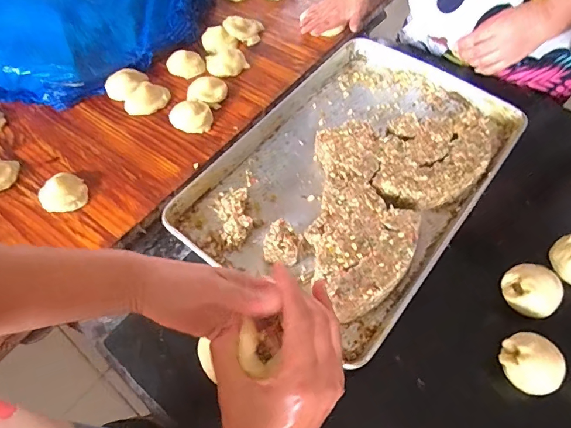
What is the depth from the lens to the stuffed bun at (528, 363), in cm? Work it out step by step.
Opposite edges: (498, 361), (565, 361)
True span across the view ≈ 9.1 cm
Span in the image = 565 - 498 = 67 px
Focal length ≈ 400 px
Depth = focal length · true span / span in the image = 400 · 9.1 / 67 = 54.3 cm
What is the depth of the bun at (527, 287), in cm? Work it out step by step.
Opposite edges: (500, 289), (564, 289)
True span across the view ≈ 9.5 cm
Span in the image = 564 - 500 = 64 px
Depth = focal length · true span / span in the image = 400 · 9.5 / 64 = 59.4 cm
